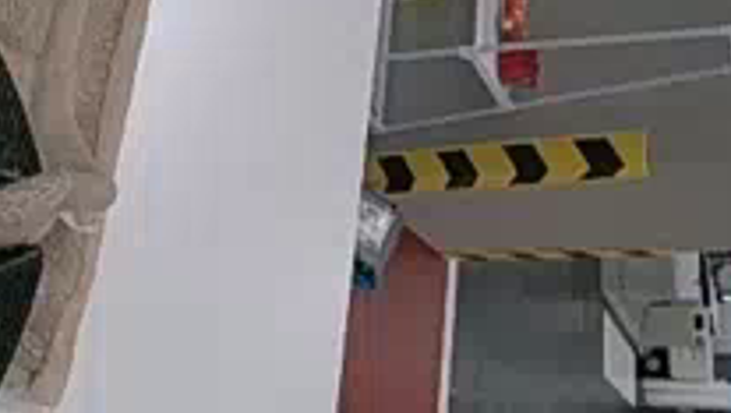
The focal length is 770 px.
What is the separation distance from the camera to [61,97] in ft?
0.743

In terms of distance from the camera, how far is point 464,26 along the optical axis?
91.63 inches

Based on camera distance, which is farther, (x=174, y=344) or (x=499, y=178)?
(x=499, y=178)

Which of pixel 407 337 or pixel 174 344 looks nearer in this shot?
pixel 174 344

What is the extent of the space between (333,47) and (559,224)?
2139 mm

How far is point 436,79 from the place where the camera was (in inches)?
90.01

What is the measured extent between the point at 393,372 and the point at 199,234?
89.21 inches

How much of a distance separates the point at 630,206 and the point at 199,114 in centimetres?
211.5

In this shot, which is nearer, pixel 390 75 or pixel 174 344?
pixel 174 344

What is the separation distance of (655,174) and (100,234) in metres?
1.979

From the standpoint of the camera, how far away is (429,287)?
9.276 ft

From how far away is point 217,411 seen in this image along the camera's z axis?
311 millimetres

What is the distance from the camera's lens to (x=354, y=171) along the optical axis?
0.437 meters

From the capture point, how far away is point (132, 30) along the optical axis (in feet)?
0.838

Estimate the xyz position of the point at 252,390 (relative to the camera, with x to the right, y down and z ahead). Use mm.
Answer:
(-50, 81, 335)

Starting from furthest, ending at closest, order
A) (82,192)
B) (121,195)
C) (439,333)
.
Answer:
(439,333) → (121,195) → (82,192)

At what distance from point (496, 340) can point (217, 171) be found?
11.161 ft

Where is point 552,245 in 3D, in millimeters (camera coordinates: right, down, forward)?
(624, 132, 2648)

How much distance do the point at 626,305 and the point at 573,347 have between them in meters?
2.032

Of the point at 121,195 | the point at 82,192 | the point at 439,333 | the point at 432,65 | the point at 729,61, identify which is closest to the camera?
the point at 82,192

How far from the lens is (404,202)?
8.080ft

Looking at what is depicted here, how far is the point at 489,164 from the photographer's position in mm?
2164

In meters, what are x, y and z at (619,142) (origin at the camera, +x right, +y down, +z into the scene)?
(0.638, -0.160, 2.004)
